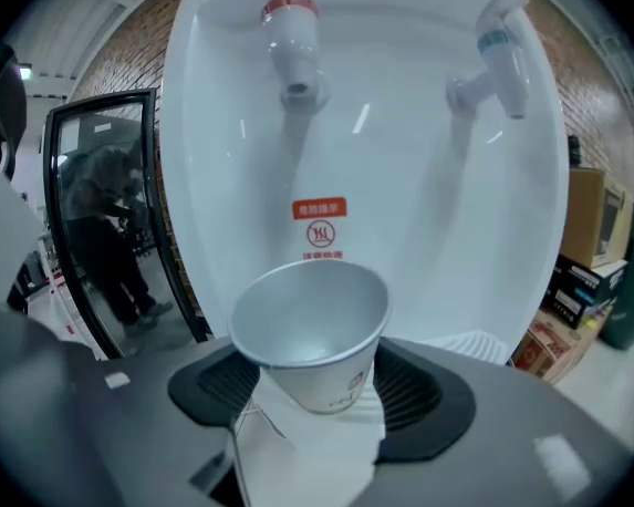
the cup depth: 102 mm
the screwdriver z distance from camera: no screwdriver visible
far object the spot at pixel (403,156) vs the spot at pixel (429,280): the spot at pixel (429,280)
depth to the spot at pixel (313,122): 268 mm
